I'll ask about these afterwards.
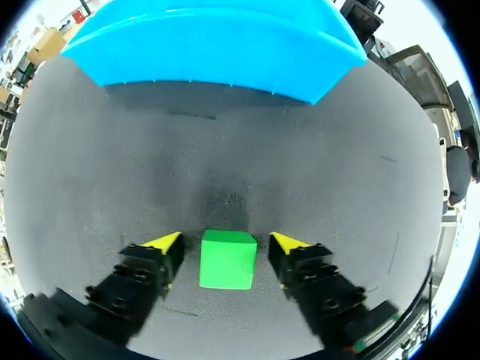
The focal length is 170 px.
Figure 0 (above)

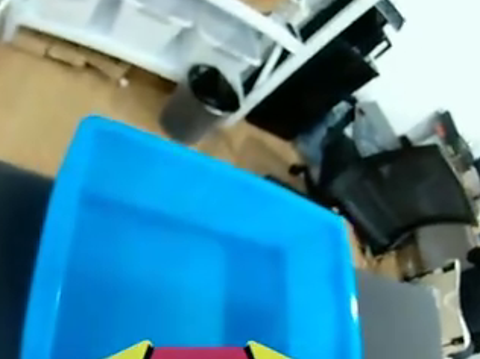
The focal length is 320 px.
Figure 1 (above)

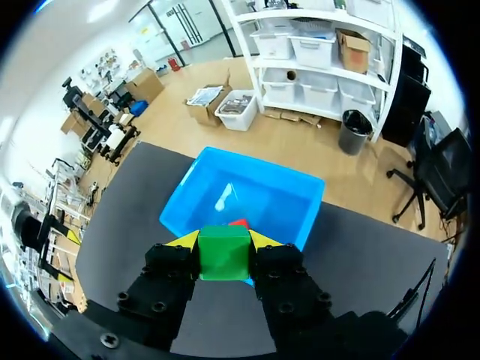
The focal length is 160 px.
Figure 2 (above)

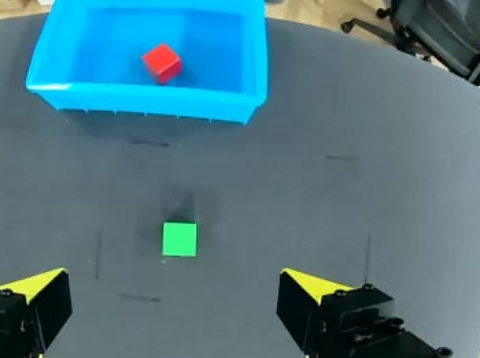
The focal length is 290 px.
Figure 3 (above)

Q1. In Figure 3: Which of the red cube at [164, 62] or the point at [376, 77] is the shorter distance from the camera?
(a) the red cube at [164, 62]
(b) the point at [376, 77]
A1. (a)

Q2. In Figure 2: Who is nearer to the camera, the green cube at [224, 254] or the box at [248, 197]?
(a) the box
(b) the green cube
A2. (b)

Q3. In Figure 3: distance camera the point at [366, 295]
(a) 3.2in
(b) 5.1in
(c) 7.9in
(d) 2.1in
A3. (a)

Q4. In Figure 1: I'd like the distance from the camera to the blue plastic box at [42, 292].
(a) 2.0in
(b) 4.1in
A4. (b)

